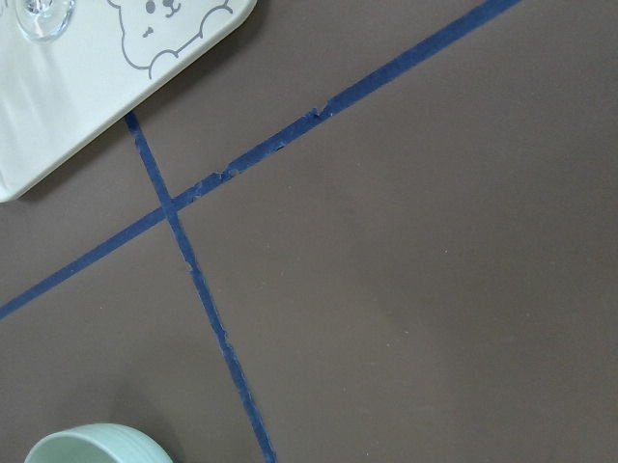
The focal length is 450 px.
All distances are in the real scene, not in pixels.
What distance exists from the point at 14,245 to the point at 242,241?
0.768ft

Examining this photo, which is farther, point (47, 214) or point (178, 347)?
point (47, 214)

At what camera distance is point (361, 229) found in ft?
0.875

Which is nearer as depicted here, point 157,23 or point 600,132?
point 600,132

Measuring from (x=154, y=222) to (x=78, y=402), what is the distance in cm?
17.7

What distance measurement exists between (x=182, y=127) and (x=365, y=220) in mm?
147

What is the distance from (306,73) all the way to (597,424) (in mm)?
249

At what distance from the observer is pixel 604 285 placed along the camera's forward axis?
22.0 cm

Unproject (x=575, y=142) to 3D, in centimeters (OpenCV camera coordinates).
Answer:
(13.1, -4.4, 22.1)

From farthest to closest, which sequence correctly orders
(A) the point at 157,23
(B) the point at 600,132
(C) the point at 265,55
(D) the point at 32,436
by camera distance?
(D) the point at 32,436
(A) the point at 157,23
(C) the point at 265,55
(B) the point at 600,132

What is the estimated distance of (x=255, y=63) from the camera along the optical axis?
28.7cm

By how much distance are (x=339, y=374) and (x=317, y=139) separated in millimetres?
147

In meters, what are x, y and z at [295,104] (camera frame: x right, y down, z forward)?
(-0.009, -0.078, 0.278)

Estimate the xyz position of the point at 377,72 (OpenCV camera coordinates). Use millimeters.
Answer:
(38, -91, 257)

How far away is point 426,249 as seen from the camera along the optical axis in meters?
0.253

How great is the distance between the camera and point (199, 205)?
31.1 cm

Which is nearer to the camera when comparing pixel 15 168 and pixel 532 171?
pixel 532 171

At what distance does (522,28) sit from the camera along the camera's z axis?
0.742 feet

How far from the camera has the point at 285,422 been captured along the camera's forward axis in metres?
0.296

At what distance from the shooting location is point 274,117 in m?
0.284

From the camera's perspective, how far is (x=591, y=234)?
0.724 ft

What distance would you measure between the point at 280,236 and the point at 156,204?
0.103m

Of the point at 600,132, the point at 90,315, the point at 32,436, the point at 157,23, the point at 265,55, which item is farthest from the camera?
the point at 32,436
